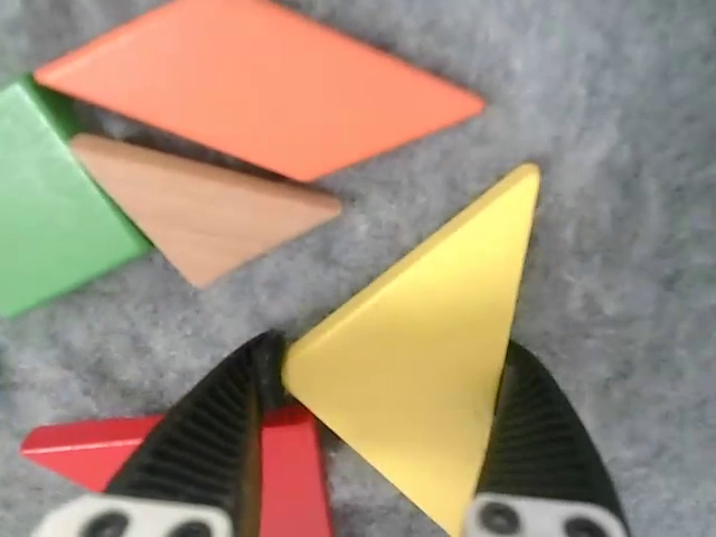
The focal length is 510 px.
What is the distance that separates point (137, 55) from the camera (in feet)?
0.272

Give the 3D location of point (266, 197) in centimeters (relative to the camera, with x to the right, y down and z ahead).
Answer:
(-1.6, -1.2, 9.5)

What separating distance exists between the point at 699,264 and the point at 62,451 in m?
0.150

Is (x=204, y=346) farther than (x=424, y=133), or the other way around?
(x=204, y=346)

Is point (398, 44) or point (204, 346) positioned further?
point (204, 346)

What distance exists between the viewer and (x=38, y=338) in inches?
4.48

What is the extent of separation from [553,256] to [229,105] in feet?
0.230

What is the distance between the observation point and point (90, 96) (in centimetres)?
8.6

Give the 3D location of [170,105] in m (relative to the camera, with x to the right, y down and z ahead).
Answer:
(-0.031, -0.027, 0.087)

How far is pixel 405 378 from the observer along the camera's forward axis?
0.384 ft

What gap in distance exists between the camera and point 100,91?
86 millimetres

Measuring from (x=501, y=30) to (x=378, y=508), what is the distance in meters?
0.119

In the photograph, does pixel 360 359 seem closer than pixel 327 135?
No

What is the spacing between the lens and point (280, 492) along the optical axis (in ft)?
0.435

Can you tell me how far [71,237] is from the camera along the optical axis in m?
0.097

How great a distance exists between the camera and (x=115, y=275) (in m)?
0.108

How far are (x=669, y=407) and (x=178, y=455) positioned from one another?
0.367 ft

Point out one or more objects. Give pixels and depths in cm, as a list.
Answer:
- yellow triangle [425, 348]: 11.3 cm
